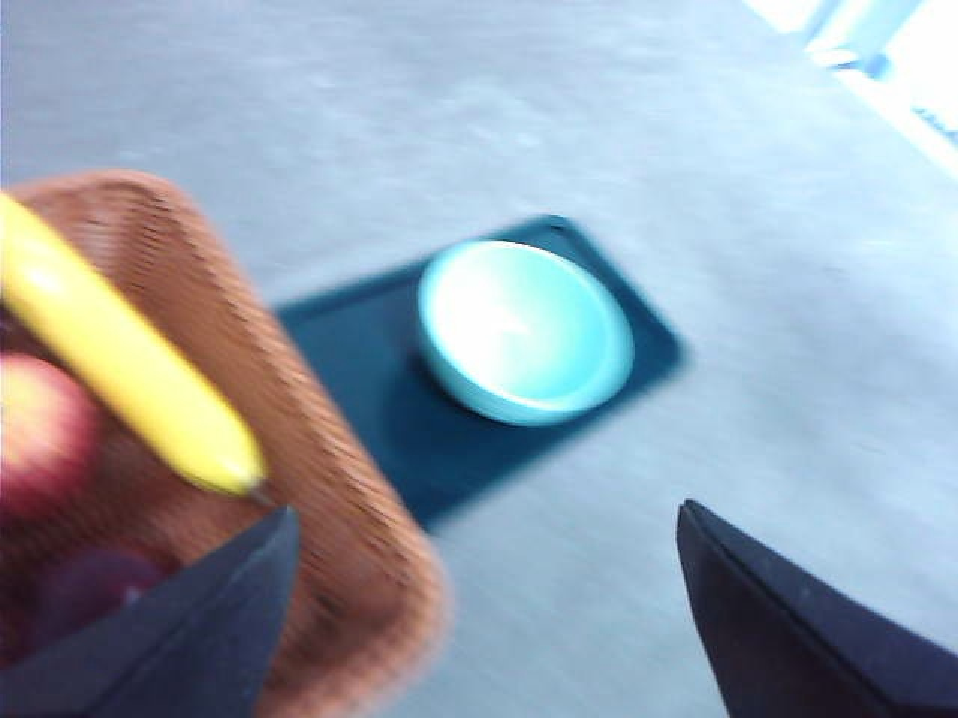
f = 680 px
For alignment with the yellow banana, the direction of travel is left.
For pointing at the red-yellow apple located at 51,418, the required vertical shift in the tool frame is down.
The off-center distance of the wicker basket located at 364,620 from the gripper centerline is 55 mm to the left.
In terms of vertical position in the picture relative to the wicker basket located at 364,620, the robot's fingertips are further up.
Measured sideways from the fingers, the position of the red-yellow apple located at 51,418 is 170 mm to the left.
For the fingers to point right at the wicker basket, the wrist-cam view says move down.
